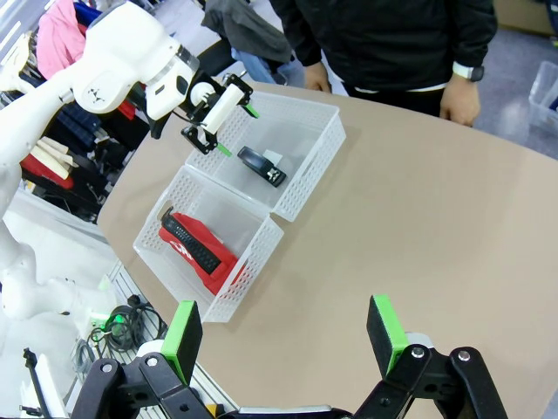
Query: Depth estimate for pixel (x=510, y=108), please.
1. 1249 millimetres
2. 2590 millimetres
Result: 1.
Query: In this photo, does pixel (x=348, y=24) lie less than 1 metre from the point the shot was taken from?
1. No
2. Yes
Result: 2.
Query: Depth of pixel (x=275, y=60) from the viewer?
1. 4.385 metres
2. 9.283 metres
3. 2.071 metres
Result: 3.
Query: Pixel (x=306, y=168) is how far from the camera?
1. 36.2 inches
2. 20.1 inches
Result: 2.
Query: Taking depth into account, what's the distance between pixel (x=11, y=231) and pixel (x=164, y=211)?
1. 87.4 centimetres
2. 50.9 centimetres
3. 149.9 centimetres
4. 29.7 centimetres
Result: 3.
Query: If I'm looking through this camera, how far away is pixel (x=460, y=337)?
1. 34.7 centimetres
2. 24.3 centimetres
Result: 1.
